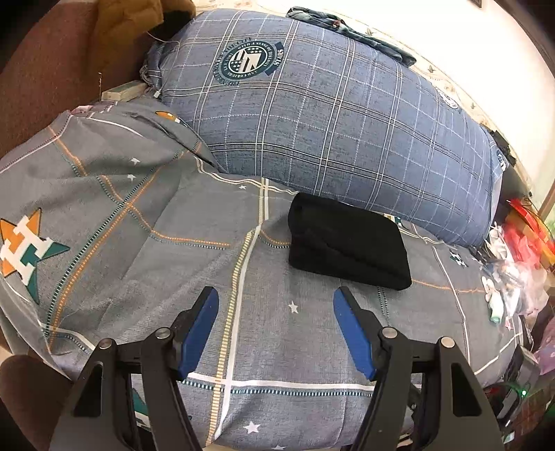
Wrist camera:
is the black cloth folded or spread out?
it's folded up into a compact shape.
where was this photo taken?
over a bed
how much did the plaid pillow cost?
i can't tell the price of the pillow from a photo.
how far apart the black pants @ x=347, y=243 and the large blue plaid pillow @ x=330, y=115
(in millimeters)
About 330 mm.
